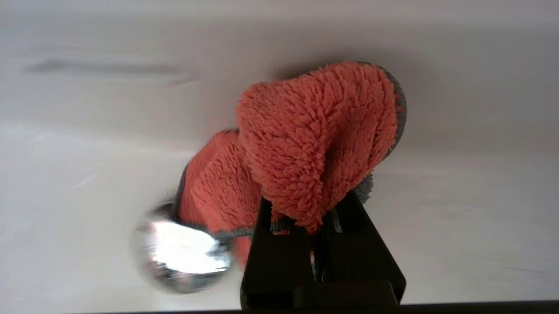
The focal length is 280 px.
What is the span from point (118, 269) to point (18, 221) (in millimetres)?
86

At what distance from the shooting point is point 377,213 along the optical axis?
16.4cm

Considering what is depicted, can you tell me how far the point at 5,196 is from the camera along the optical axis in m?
0.211

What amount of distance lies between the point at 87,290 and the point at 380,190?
23.1cm

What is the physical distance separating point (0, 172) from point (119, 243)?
10.1 centimetres

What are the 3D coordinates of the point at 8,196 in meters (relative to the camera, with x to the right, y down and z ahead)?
(-0.206, 0.029, 0.211)

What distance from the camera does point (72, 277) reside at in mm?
217

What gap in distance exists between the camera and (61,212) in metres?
0.212

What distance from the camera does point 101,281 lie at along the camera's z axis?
0.215 meters

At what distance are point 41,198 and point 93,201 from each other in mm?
41

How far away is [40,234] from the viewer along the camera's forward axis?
0.215m

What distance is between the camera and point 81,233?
213mm

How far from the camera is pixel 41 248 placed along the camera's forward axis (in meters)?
0.215

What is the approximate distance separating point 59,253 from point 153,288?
3.11 inches

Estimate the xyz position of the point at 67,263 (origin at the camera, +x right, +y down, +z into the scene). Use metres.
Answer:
(-0.166, 0.082, 0.216)

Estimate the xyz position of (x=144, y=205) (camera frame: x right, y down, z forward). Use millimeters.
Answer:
(-99, 34, 203)

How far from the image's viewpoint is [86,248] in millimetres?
214

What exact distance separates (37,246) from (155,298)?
10.1 centimetres
